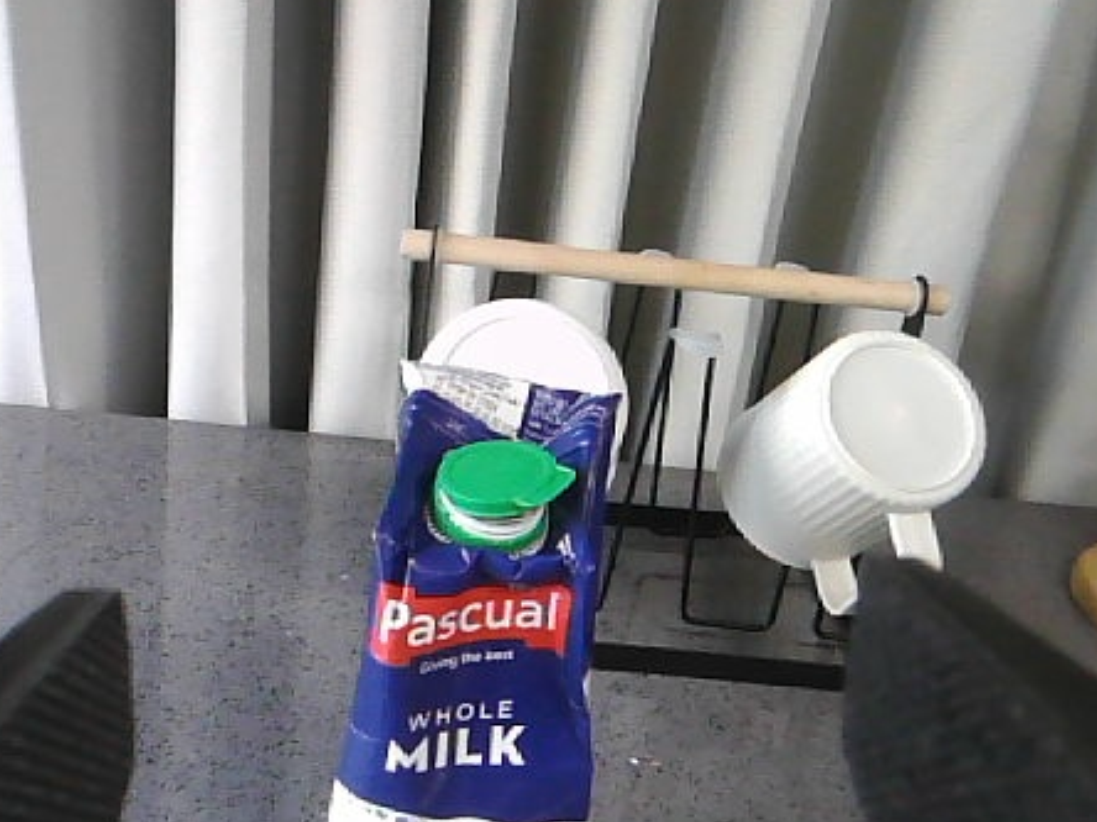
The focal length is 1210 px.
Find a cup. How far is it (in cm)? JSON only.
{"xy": [848, 457], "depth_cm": 46.8}
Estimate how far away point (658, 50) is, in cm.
65.7
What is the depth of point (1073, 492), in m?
0.767
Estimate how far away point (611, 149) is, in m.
0.656
